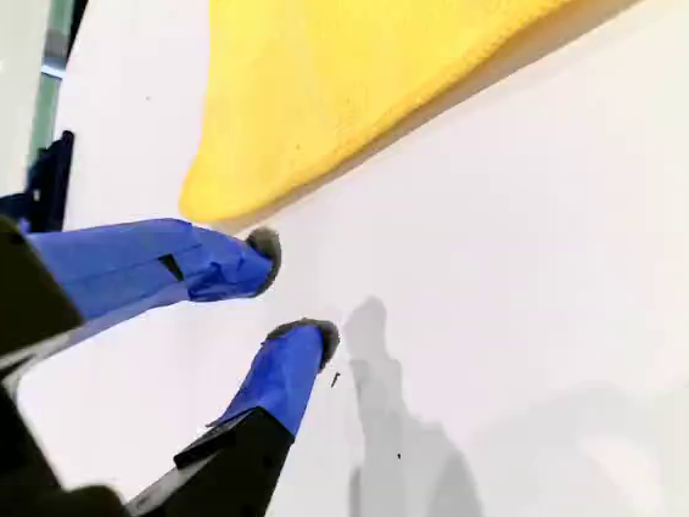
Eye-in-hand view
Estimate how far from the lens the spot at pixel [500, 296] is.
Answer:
13.1 centimetres.
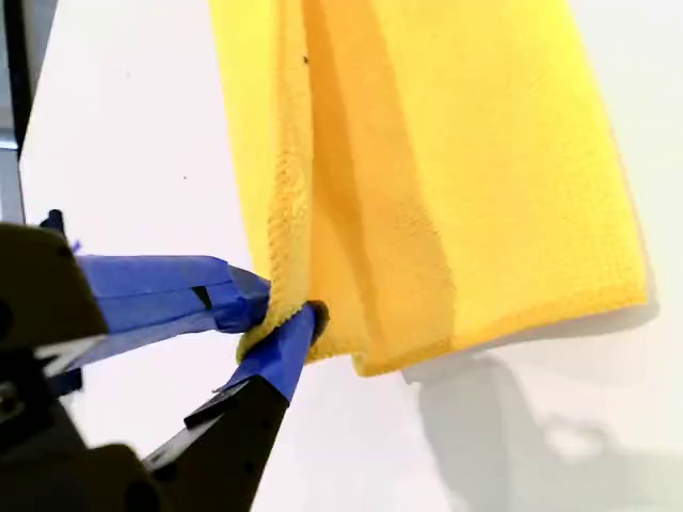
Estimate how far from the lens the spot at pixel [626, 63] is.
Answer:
14.0 centimetres.
